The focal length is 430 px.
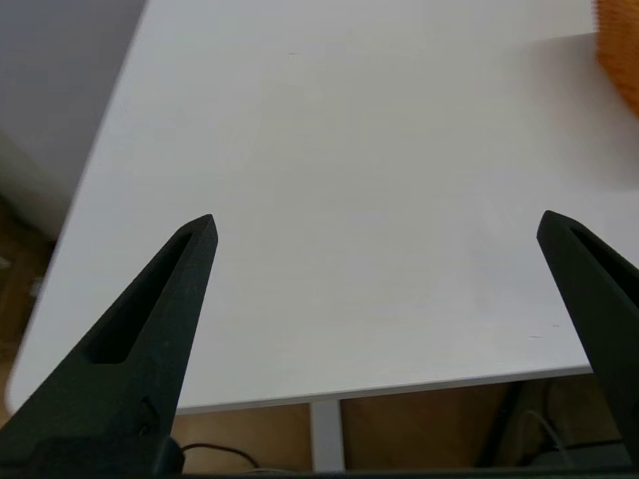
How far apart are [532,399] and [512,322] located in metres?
0.672

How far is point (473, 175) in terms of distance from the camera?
0.347 metres

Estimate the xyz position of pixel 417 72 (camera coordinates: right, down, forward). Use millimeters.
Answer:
(100, -170, 431)

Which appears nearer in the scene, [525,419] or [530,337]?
[530,337]

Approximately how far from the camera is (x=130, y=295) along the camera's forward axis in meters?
0.090

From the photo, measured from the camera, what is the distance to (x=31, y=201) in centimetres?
110.7

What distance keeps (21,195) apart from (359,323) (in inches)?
43.36

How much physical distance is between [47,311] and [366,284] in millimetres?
240

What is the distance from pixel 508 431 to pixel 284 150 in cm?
78.3

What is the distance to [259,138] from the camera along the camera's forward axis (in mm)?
409

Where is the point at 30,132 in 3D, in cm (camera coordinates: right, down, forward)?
(-57.1, -21.2, 89.4)

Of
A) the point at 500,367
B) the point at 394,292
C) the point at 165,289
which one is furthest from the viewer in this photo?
the point at 394,292

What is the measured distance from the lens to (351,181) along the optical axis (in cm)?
36.3

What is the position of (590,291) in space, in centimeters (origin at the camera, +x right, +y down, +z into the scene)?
(6.3, 1.2, 9.4)

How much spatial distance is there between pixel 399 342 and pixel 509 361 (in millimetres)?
70

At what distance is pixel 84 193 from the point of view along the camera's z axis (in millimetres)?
402

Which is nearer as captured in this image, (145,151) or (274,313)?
(274,313)

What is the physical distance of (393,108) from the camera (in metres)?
0.407

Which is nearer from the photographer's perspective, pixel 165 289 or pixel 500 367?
pixel 165 289

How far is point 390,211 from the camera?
0.339m

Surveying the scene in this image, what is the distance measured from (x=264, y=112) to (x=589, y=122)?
300 millimetres

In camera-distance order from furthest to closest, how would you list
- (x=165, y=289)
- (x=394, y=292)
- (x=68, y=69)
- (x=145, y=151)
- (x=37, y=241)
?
(x=37, y=241)
(x=68, y=69)
(x=145, y=151)
(x=394, y=292)
(x=165, y=289)

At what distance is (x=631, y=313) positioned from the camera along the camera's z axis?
7.9 cm
